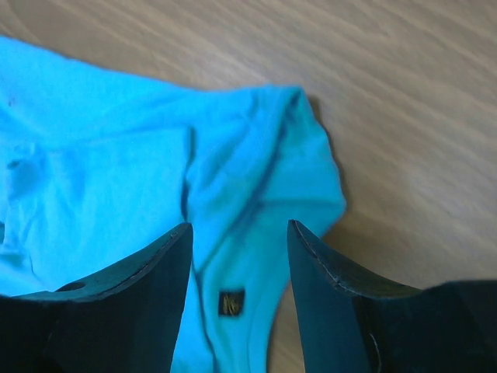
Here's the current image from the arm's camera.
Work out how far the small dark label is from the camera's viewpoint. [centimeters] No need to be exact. Maybe 20 cm.
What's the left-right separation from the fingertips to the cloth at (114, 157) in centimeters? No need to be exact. I'd say 9 cm to the left.
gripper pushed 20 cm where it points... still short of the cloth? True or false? False
